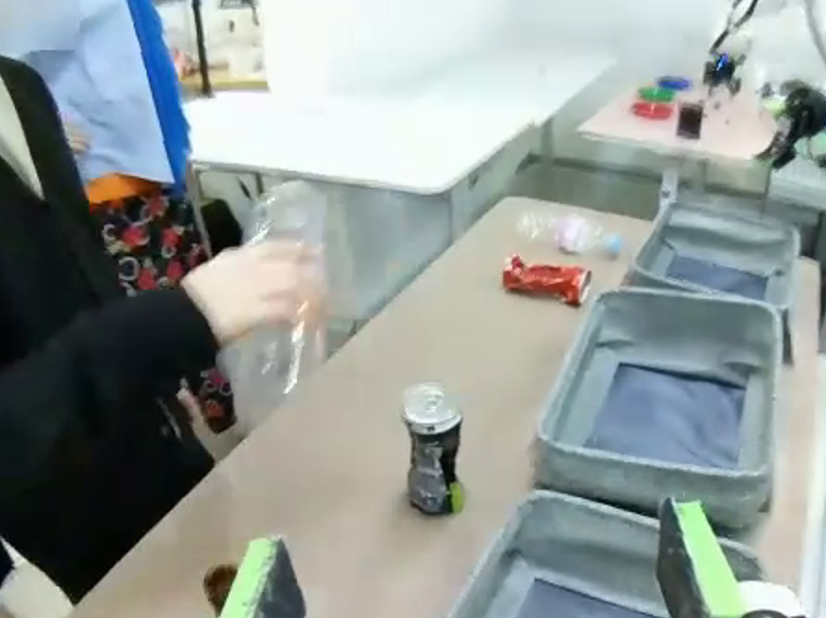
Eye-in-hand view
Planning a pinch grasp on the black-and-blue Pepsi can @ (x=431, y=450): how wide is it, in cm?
around 4.1 cm
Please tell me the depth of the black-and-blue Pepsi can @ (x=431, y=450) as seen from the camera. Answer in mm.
around 583 mm
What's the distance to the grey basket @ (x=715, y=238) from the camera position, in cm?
around 102.4 cm
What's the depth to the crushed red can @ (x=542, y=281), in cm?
around 93.9 cm
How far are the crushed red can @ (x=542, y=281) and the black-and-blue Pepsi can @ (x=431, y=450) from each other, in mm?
around 430 mm
